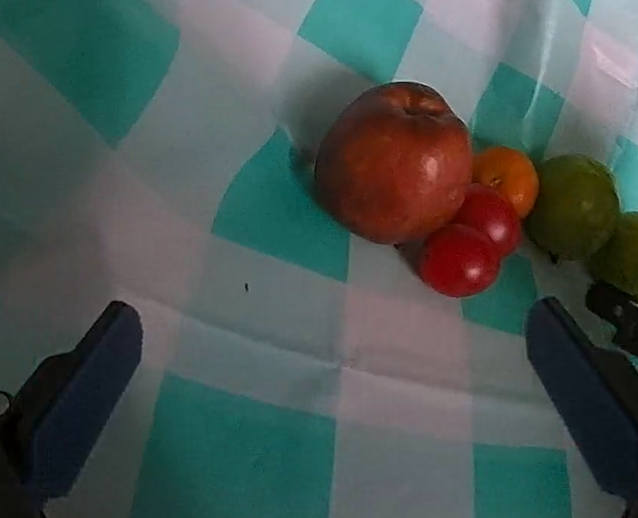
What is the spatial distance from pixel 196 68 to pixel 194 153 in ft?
0.10

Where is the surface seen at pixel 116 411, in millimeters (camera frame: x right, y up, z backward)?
(-56, -45, -120)

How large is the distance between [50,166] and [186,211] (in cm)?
5.7

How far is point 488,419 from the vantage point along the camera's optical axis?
0.17 m

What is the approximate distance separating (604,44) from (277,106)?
21.6 cm

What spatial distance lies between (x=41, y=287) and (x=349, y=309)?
108 millimetres

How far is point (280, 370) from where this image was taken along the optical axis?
0.495ft

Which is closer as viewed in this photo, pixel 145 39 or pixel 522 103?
pixel 145 39

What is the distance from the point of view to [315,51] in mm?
209

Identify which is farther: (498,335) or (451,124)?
(498,335)

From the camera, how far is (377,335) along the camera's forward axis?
0.576 ft

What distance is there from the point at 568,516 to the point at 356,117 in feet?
0.63

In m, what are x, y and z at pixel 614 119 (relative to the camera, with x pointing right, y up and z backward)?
(0.198, 0.086, -0.260)

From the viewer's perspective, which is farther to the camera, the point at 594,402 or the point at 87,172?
the point at 87,172

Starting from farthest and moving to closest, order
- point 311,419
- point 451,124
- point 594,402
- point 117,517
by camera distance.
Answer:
point 451,124
point 311,419
point 117,517
point 594,402

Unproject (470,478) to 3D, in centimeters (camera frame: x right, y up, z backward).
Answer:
(5.4, -8.4, -15.5)

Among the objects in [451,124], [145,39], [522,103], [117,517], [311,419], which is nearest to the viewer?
[117,517]

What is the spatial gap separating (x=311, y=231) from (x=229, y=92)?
0.06 metres

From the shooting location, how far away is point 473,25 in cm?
23.4

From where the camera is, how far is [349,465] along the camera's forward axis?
0.14 meters

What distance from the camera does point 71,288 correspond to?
128 millimetres

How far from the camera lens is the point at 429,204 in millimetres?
177

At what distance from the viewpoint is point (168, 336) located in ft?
0.46
